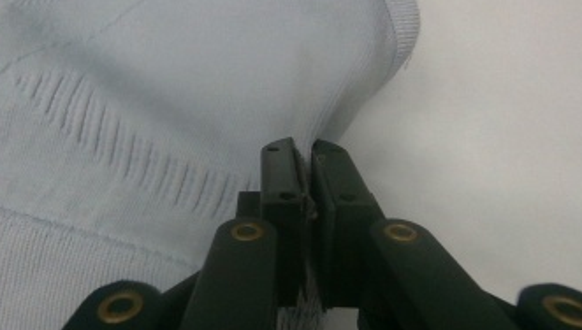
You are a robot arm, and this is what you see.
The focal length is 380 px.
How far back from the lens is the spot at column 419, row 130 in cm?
16.5 cm
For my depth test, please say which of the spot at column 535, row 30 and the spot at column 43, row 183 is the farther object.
The spot at column 535, row 30
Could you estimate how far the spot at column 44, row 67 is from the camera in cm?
16.1 cm
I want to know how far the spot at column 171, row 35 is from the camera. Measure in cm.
16.7 cm
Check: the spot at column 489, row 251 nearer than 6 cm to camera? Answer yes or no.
No
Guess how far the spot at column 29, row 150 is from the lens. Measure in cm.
14.9 cm
